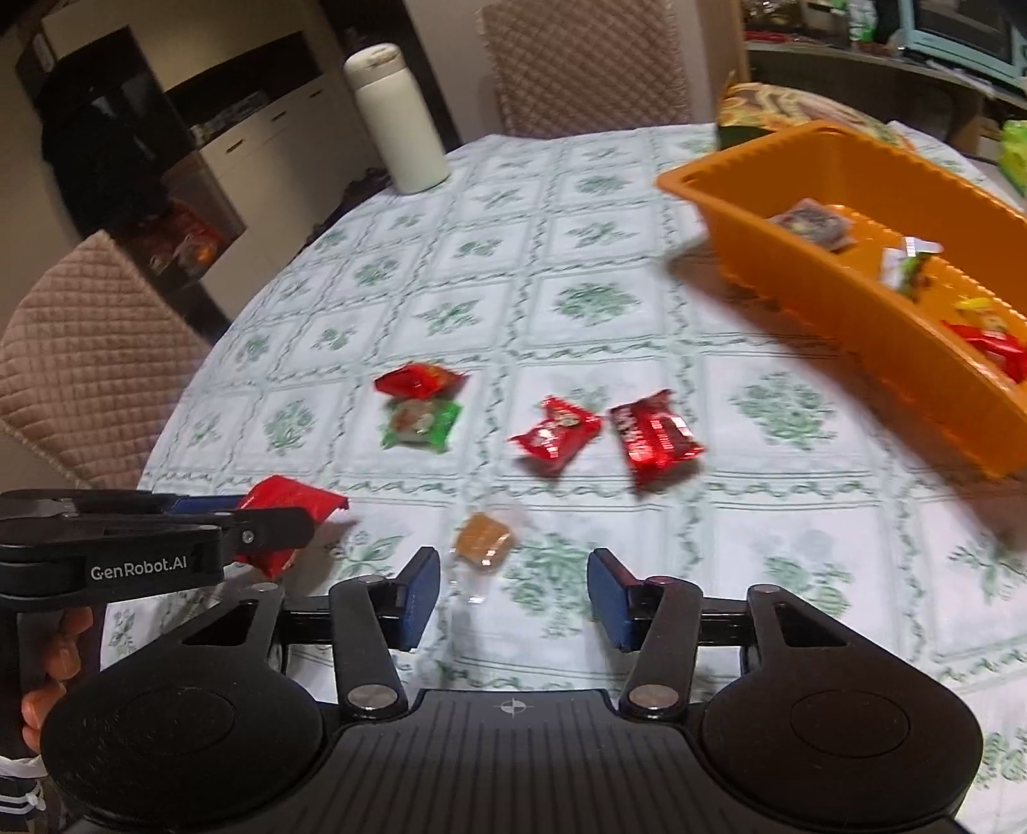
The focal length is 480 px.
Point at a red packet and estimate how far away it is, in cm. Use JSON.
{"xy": [658, 438], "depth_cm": 20.1}
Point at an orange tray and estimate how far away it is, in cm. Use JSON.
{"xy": [886, 189], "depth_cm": 24.2}
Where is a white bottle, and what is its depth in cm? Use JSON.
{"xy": [390, 99], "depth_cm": 40.3}
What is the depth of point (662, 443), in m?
0.20
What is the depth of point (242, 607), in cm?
7.7
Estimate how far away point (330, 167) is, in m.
2.35
